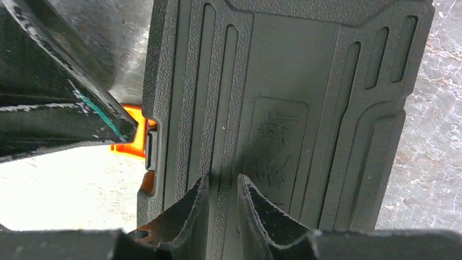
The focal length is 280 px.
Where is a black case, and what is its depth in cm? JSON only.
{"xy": [282, 70], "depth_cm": 13.8}
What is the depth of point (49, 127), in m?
0.12
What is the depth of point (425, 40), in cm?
13.4
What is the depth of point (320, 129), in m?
0.14
